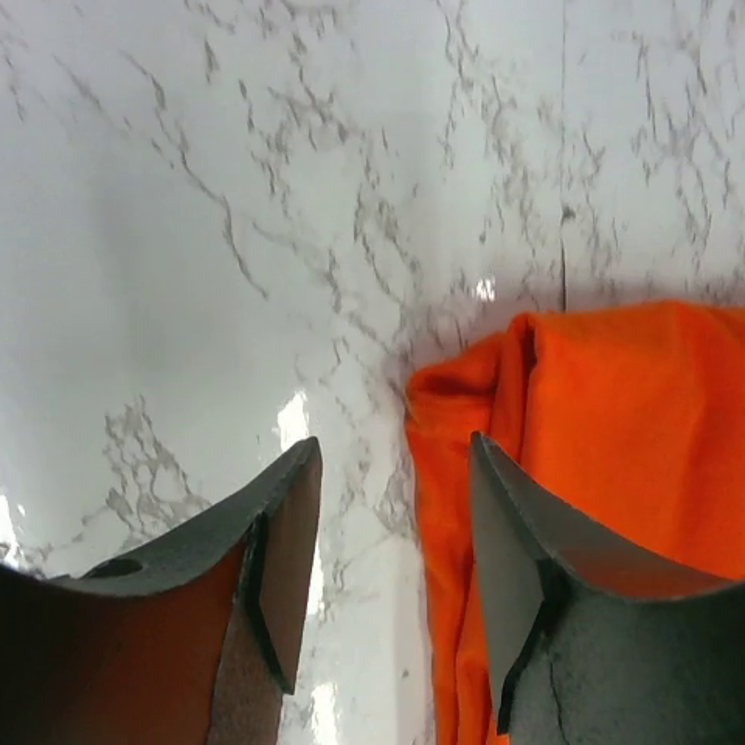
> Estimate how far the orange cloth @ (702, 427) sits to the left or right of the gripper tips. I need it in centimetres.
Right by 12.0 centimetres.
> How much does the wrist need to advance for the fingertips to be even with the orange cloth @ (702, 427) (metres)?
0.053 metres.
